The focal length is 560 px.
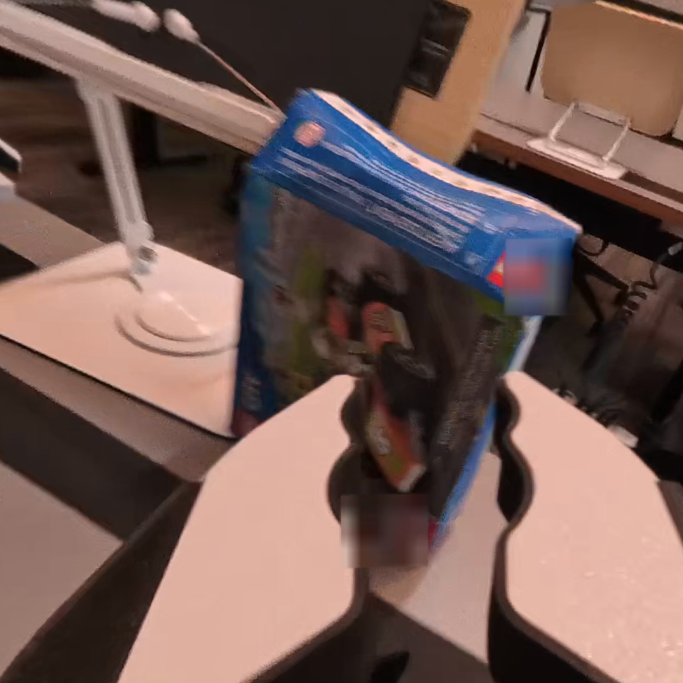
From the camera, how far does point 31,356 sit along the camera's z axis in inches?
15.53

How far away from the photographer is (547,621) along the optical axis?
63 millimetres

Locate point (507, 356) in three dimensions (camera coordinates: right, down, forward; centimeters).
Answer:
(6.7, 0.7, 21.5)

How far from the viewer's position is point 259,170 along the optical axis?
0.862 feet

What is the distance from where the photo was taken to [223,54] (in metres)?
0.318

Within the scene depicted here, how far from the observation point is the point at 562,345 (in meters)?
1.965

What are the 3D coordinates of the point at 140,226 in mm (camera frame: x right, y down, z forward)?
(-145, -82, 476)

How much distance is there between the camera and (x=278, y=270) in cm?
27.4

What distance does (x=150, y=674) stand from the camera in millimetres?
64

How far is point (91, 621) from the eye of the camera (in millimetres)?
72

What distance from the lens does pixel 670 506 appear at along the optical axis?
0.258ft
